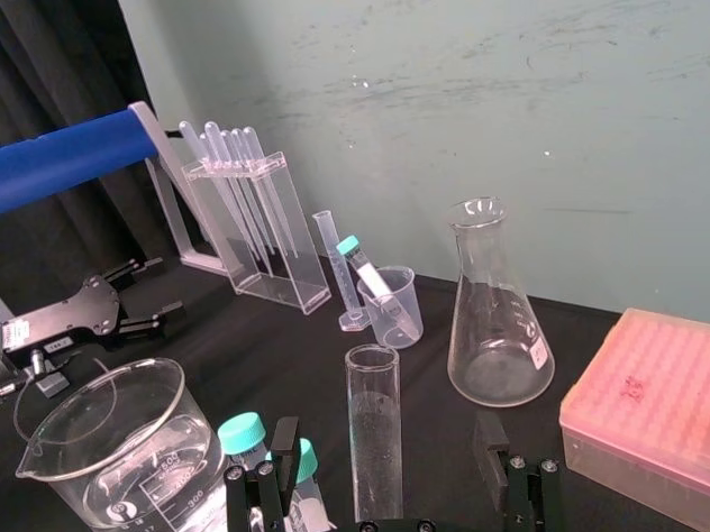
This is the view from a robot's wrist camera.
### how much further is the spot at (382, 37) than the spot at (592, 191) from the cam
No need to be exact. Say it as you would aloud.
eleven centimetres

### For my depth test, please say which of the spot at (686, 39) and the spot at (461, 198) is the farther object.
the spot at (461, 198)

### What is the distance between the camera and the spot at (35, 283)? No need to be exact. Say it as you would aloud.
one hundred four centimetres

### Compute the norm of the vector from the spot at (382, 37) to the spot at (592, 191). No need to be exact. Say it as you would aloud.
forty-one centimetres

